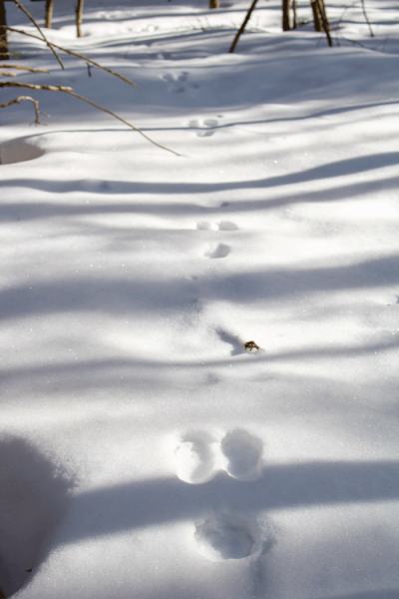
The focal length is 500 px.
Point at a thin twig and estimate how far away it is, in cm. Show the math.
Pixel: (75, 54)
Edge pixels: (6, 26), (138, 86)
Apparent size = √((138 - 6)² + (86 - 26)²) = 145 px
True size ≈ 75.0 cm
Depth = focal length · true size / apparent size = 500 · 75.0 / 145 = 258.6 cm
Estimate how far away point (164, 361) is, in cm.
295.3
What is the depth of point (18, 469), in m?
2.466
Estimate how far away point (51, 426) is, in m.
2.583
